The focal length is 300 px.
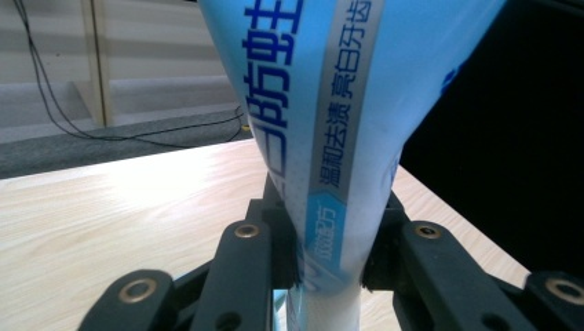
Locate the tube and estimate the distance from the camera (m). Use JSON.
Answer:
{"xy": [345, 104], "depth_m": 0.056}

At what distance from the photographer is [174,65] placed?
1.413 m

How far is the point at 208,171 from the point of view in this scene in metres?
0.433

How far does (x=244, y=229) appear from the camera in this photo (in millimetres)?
76

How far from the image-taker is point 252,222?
7.7 centimetres

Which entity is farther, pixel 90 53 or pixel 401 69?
pixel 90 53

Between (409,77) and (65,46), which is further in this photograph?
(65,46)

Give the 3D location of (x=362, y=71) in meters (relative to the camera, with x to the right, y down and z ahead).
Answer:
(0.012, -0.017, 0.053)

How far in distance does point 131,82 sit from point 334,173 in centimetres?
166.5

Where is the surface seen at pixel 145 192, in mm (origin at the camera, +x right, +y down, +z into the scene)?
(-183, 33, 371)

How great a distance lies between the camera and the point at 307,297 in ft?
0.279

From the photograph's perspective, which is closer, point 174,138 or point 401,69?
point 401,69

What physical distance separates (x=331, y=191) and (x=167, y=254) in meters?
0.304

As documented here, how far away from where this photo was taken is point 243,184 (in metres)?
0.435

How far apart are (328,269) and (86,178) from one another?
38.4cm

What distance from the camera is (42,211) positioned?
1.025 feet

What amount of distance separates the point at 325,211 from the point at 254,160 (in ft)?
1.378

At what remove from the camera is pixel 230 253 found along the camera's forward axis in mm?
66
